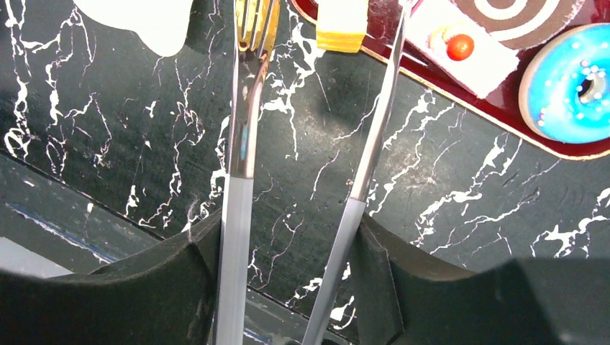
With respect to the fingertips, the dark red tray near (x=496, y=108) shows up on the right side of the frame.
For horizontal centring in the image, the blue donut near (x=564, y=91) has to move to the left.
